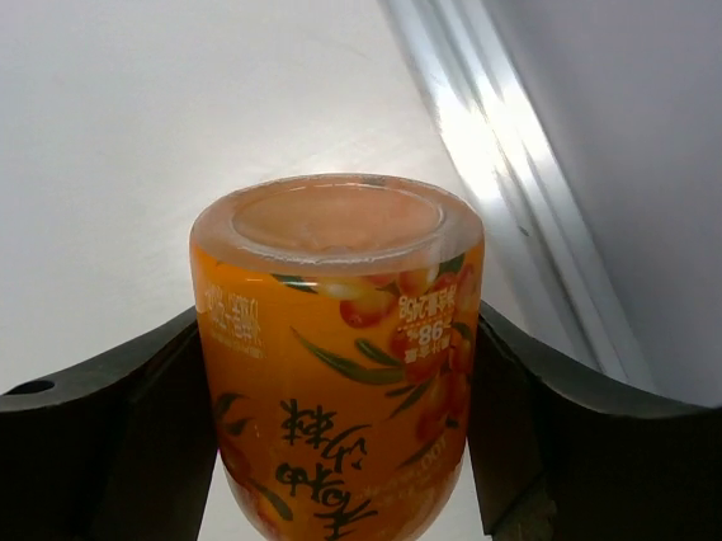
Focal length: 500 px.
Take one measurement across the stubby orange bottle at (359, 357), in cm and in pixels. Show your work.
Physical size: about 5.9 cm
Edge pixels: (204, 357), (473, 357)
Size in pixels = 473 - 204 = 269 px
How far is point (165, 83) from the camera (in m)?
0.265
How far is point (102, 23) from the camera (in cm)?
26.8
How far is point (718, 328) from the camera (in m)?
0.238
